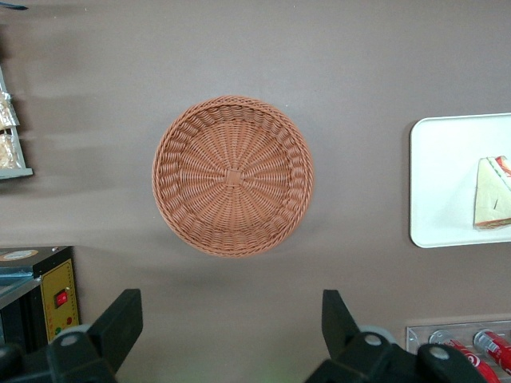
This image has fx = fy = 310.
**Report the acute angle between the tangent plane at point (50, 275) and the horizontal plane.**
90°

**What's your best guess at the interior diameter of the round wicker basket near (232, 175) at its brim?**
27.5cm

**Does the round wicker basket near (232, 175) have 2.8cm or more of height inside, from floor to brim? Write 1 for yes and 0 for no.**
1

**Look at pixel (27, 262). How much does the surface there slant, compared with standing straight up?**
2°

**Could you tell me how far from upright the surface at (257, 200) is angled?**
88°

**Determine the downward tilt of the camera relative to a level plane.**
83°

